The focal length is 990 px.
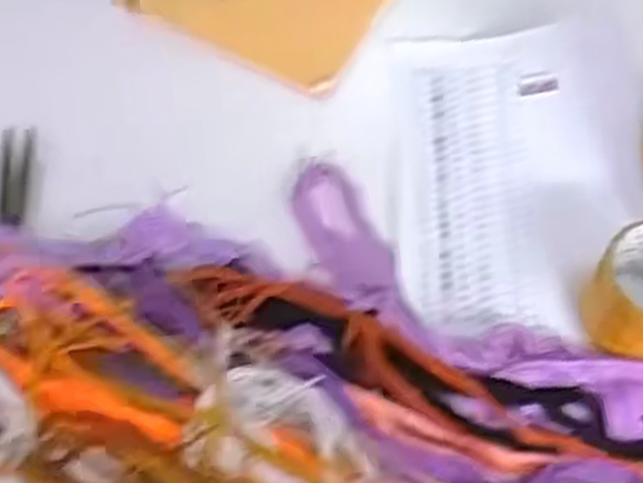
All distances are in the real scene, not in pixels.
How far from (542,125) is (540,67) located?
0.163ft

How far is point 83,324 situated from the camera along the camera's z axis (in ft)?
2.180

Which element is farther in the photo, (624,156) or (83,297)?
(624,156)

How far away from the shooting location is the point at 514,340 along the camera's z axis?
2.407 ft

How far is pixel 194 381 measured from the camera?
647mm

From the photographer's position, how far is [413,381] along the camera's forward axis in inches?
26.49

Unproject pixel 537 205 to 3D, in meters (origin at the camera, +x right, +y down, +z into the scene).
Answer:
(0.170, -0.028, 0.800)

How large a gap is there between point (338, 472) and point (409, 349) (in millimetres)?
99

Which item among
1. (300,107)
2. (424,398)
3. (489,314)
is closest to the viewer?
(424,398)

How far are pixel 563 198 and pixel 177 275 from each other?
316mm

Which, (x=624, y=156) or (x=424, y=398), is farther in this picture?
(x=624, y=156)

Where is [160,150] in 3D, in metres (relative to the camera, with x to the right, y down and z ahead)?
(-0.131, -0.075, 0.807)

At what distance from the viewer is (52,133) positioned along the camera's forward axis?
0.808 metres

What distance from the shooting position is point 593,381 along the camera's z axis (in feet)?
2.287

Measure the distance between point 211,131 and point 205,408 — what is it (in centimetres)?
27.7

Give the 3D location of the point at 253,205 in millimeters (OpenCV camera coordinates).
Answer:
(-54, -28, 788)

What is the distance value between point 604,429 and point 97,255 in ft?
1.252

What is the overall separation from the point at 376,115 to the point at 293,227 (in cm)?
12.8

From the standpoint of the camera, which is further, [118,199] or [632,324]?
[118,199]

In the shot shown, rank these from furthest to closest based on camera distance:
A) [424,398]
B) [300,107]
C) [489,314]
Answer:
1. [300,107]
2. [489,314]
3. [424,398]

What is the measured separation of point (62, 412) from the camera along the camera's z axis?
627mm

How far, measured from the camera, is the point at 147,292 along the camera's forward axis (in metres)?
0.677

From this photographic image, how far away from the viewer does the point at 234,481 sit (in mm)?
612
